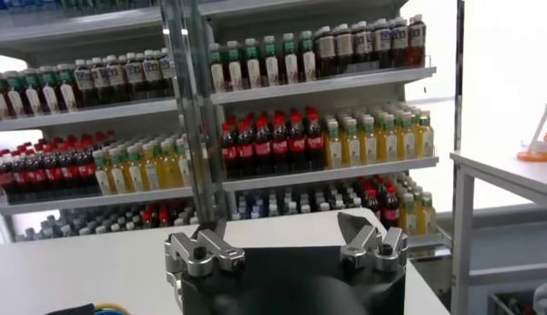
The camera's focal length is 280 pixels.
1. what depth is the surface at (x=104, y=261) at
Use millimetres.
532 millimetres
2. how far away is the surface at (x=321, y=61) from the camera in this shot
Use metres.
1.127 metres
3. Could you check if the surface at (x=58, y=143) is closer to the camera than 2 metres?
yes
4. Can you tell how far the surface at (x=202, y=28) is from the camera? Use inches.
43.7 inches
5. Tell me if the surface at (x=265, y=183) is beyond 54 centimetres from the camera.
yes
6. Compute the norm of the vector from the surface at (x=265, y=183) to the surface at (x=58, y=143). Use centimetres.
96.1 centimetres
